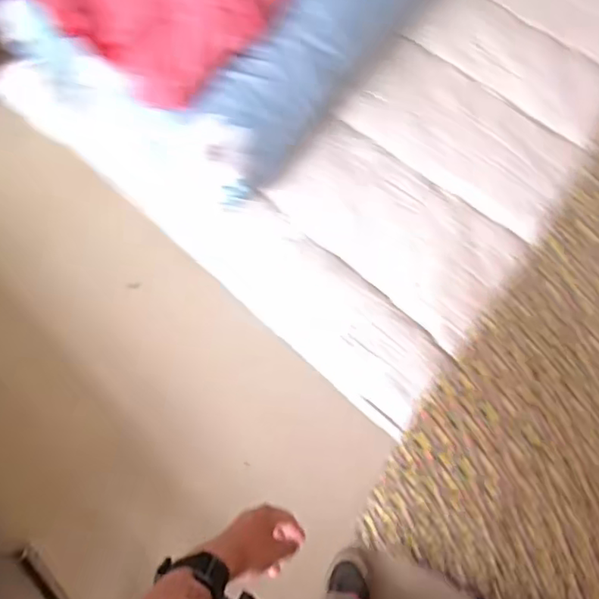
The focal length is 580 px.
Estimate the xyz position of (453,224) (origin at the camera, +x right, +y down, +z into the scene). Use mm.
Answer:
(265, -129, 969)

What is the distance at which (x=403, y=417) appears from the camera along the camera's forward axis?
90.8cm

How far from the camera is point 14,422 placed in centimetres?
139.9

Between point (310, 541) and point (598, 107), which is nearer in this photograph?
point (598, 107)

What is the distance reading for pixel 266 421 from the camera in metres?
1.540

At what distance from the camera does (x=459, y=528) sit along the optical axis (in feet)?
2.643

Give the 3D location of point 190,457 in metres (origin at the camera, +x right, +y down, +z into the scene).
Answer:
(-0.259, 0.382, 1.508)

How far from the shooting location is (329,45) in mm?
953

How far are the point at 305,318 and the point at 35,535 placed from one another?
82.3 cm

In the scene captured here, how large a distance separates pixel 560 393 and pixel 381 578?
0.629 m

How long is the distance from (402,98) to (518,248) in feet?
1.244

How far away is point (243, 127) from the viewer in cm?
96.6

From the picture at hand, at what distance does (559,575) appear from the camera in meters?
0.744

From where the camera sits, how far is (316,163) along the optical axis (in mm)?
1040

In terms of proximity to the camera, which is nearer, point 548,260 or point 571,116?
point 548,260

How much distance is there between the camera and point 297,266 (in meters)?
1.036

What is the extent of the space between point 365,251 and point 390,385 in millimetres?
235

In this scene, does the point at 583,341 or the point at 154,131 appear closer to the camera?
the point at 583,341

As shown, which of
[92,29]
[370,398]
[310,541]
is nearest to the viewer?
[370,398]

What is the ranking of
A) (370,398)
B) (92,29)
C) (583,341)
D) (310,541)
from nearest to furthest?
(583,341) < (370,398) < (92,29) < (310,541)

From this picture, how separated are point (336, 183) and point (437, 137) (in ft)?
0.676

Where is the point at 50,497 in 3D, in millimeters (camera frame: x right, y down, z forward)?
(-538, 431, 1404)

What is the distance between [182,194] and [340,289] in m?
0.331
